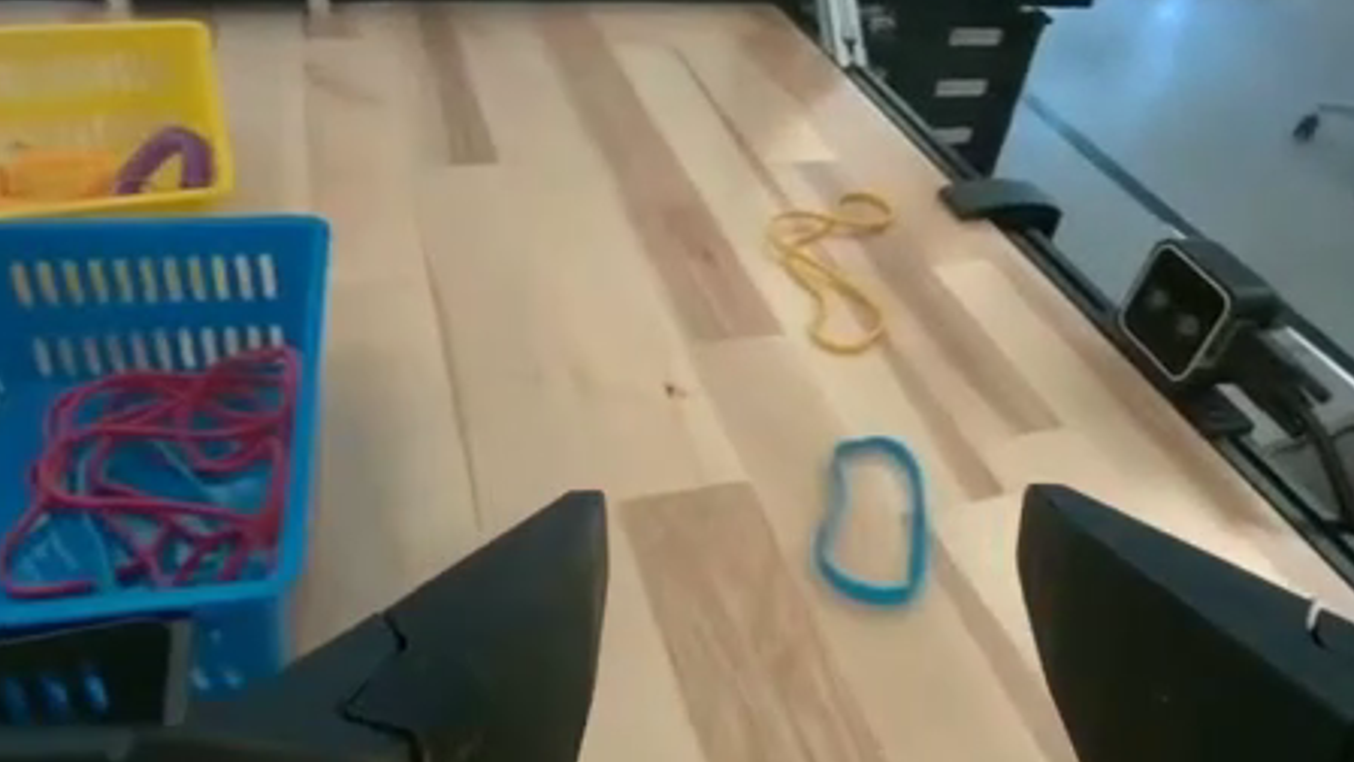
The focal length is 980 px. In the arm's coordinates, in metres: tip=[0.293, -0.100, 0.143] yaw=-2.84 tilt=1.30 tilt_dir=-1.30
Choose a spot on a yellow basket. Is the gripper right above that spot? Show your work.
Yellow basket: at (22, 110)
Spot straight below the gripper: below the picture
Gap right in the picture ≈ -0.300 m
Gap up in the picture ≈ 0.308 m
Picture right, in the arm's axes = (cos(yaw), sin(yaw)) = (cos(-2.84), sin(-2.84)) = (-0.955, -0.297)
Picture up, in the arm's axes = (-sin(yaw), cos(yaw)) = (0.297, -0.955)
Move = gap right × picture right + gap up × picture up = -0.300 × (-0.955, -0.297) + 0.308 × (0.297, -0.955) = (0.378, -0.205) m
Target = tip + move = (0.293, -0.100) + (0.378, -0.205) = (0.671, -0.305) m
Length of the move = √(0.378² + (-0.205)²) = 0.430 m
Lined up (within 0.02 m)? 0.430 ≥ 0.02, so no
